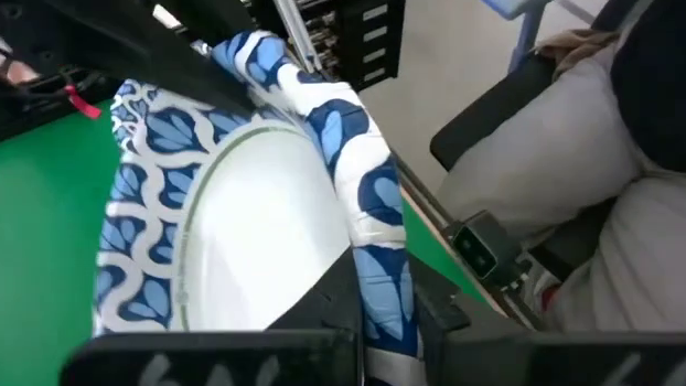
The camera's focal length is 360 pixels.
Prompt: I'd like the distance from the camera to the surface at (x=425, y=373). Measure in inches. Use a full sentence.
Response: From where the picture was taken, the surface at (x=425, y=373) is about 2.7in away.

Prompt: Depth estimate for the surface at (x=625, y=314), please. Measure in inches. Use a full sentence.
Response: The surface at (x=625, y=314) sits 20.0in from the camera.

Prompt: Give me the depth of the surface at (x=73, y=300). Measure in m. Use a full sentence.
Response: Relative to the camera, the surface at (x=73, y=300) sits at a depth of 0.329m.

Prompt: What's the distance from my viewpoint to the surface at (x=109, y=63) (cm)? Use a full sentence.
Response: The range from the camera to the surface at (x=109, y=63) is 11.9cm.

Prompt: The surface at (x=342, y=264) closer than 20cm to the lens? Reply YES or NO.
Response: YES

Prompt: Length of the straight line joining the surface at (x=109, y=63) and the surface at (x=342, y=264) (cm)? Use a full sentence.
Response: The surface at (x=109, y=63) and the surface at (x=342, y=264) sit about 10.4cm from each other.

